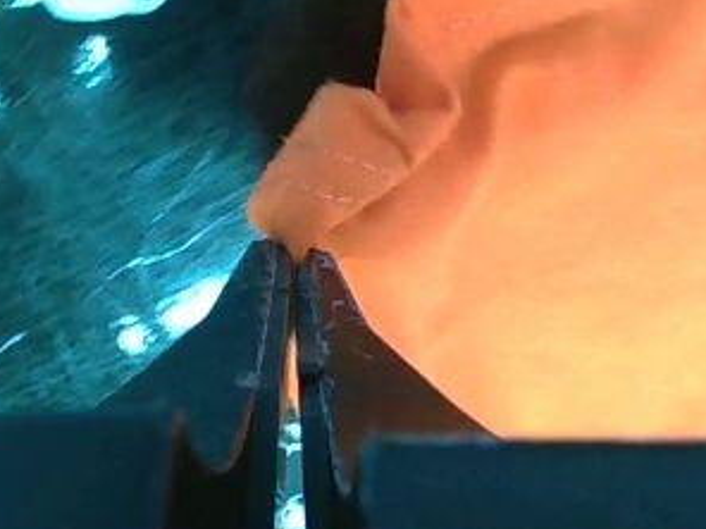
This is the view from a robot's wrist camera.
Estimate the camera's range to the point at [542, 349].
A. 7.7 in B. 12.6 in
A. 7.7 in
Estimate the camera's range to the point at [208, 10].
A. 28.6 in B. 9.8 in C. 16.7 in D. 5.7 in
D. 5.7 in
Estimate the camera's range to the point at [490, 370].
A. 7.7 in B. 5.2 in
A. 7.7 in
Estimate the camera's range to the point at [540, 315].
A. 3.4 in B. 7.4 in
B. 7.4 in
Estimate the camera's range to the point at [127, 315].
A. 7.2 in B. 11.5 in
A. 7.2 in
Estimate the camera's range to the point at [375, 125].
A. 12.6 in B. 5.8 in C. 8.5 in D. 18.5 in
B. 5.8 in
